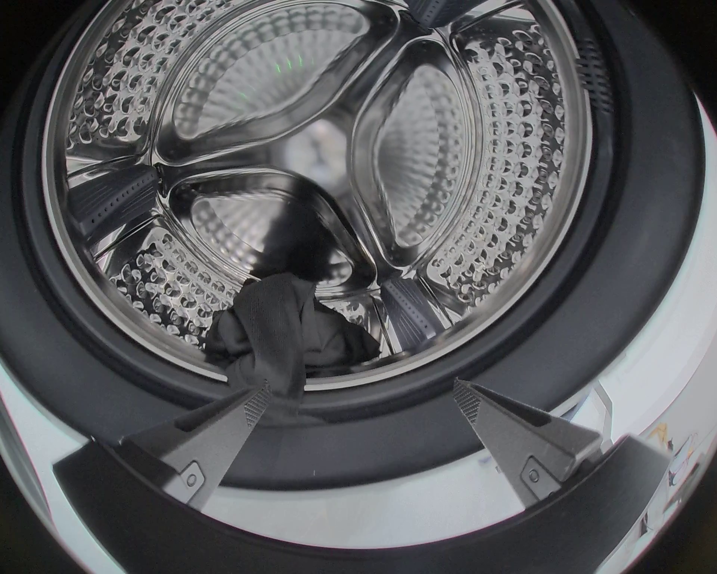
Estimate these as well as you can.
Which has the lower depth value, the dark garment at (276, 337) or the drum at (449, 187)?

the dark garment

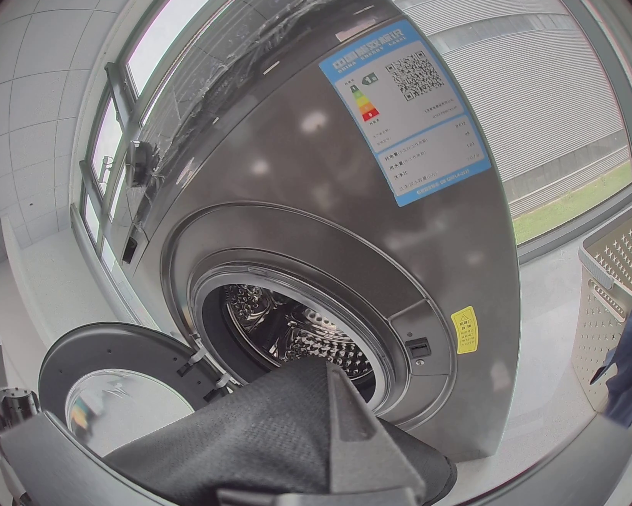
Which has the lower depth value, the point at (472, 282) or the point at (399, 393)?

the point at (472, 282)

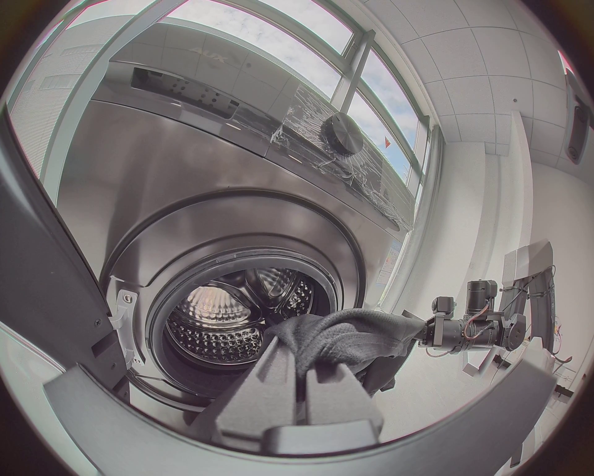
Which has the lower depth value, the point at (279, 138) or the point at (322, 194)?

the point at (279, 138)

